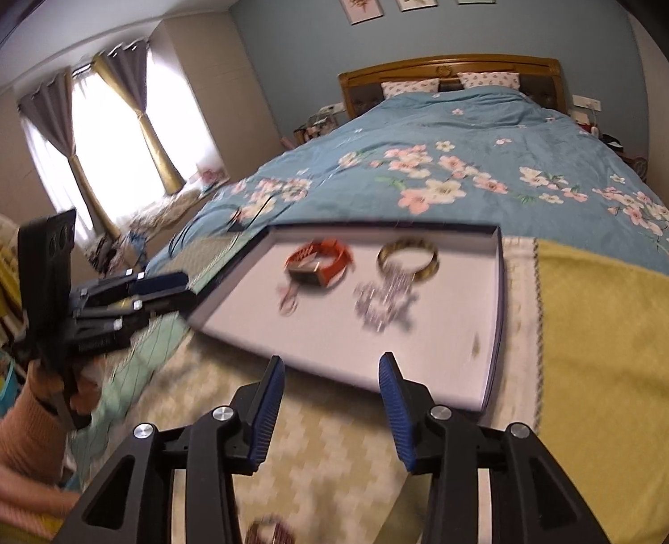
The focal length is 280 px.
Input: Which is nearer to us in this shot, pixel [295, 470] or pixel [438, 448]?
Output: Closer: pixel [438, 448]
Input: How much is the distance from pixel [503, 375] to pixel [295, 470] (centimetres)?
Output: Straight line: 15.6 cm.
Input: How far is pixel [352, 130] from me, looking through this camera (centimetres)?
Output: Approximately 145.1 cm.
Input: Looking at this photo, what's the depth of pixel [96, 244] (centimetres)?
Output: The camera is 151.0 cm from pixel [96, 244].
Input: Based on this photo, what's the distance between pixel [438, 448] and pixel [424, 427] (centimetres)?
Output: About 1.0 cm.
